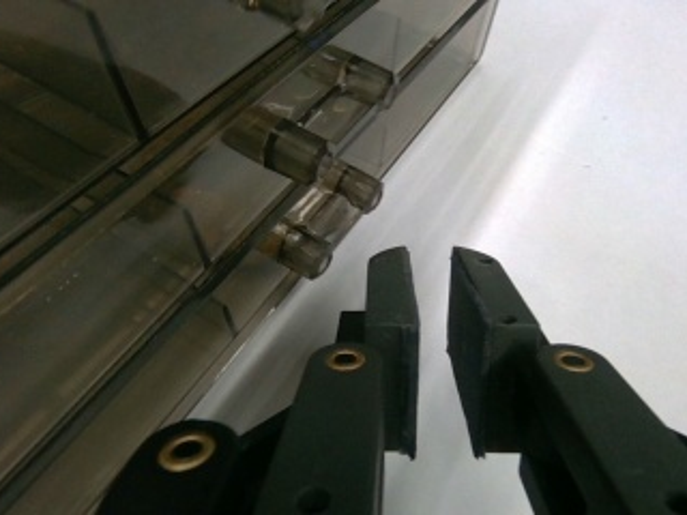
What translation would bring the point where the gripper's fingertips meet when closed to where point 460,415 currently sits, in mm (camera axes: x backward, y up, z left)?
(-5, -33, -9)

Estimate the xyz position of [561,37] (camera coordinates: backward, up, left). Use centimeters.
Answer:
(-20.5, 10.2, -10.1)

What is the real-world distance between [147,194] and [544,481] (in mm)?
71

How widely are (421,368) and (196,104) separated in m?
0.08

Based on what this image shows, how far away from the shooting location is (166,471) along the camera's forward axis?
2.02 inches

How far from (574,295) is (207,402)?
0.11 m

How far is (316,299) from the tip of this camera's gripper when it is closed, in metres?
0.04

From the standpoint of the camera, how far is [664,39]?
0.21 m

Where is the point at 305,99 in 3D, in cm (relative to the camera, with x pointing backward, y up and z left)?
(-9.3, 3.1, 0.7)

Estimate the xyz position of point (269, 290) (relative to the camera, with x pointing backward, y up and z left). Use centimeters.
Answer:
(-12.7, -0.9, 1.9)

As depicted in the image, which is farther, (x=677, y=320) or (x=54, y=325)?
(x=677, y=320)

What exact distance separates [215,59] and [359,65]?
1.55 inches

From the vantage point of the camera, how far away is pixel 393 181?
15.6cm

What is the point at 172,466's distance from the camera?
5.2cm

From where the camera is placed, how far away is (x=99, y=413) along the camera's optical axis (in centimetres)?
8.7

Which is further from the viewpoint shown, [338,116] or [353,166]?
[353,166]

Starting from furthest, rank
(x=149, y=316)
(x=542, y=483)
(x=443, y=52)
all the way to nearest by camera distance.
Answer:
(x=443, y=52) → (x=149, y=316) → (x=542, y=483)

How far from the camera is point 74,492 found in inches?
3.71

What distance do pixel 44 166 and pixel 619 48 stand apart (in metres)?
0.23

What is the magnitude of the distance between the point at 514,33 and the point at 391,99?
0.14 metres

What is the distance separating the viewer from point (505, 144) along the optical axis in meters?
0.17

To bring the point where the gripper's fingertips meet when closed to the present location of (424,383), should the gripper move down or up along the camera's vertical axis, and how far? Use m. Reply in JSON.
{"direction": "down", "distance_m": 0.025}

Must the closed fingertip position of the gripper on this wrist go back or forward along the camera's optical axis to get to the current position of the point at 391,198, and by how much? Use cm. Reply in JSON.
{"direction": "forward", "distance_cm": 4.1}

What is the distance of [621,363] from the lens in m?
0.12

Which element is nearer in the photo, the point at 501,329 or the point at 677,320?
the point at 501,329

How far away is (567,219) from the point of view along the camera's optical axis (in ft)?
0.49

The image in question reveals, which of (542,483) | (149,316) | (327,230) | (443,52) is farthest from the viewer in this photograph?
(443,52)
